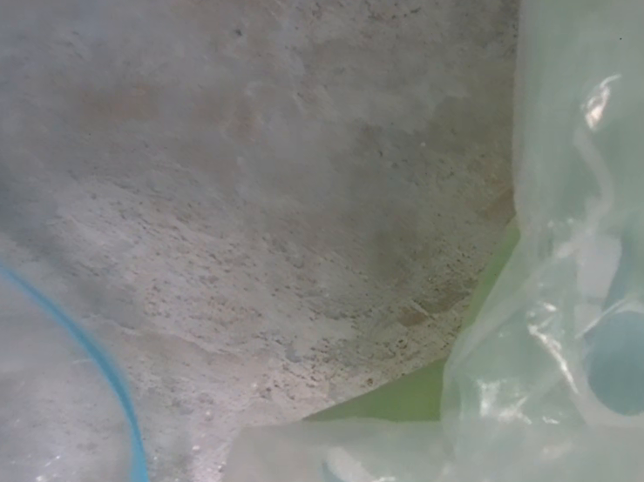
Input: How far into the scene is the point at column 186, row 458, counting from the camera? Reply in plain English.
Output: Approximately 0.183 m.
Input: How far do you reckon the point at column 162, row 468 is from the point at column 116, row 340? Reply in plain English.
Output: My estimate is 0.038 m.
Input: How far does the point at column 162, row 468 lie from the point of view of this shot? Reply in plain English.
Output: Roughly 0.184 m.
